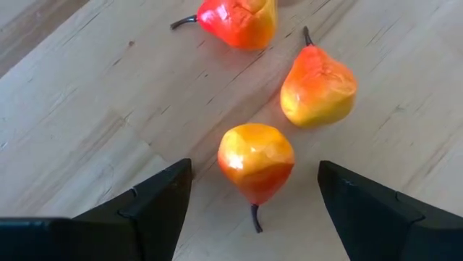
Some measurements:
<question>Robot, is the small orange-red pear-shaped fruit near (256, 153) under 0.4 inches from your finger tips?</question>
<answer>no</answer>
